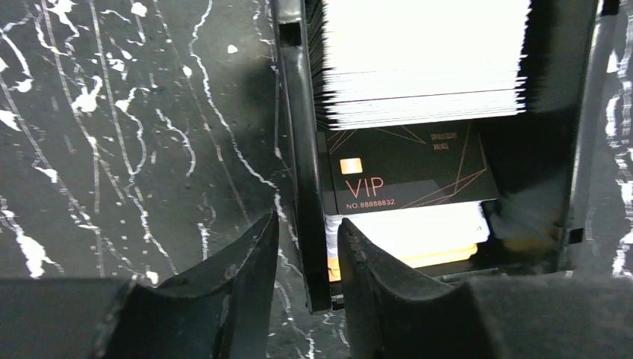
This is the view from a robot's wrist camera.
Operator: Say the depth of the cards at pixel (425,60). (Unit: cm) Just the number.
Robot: 13.0
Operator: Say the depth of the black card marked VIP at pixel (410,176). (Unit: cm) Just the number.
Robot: 17.6
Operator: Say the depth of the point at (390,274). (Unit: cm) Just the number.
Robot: 8.0
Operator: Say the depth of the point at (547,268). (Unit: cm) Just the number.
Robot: 15.4
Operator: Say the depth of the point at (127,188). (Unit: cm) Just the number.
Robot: 18.6
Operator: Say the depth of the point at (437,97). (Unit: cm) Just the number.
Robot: 13.5
